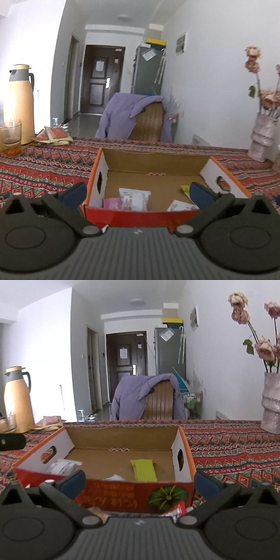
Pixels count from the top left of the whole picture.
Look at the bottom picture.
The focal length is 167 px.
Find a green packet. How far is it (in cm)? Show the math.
Location: (143, 470)
Opposite edges: (134, 472), (154, 468)
Apparent span = sqrt((154 - 134)^2 + (472 - 468)^2) = 20 px
Real span ≈ 4.1 cm
Depth = focal length * real span / apparent span = 167 * 4.1 / 20 = 34.2 cm
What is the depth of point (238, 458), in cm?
37.7
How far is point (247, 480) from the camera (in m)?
0.288
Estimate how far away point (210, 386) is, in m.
1.635
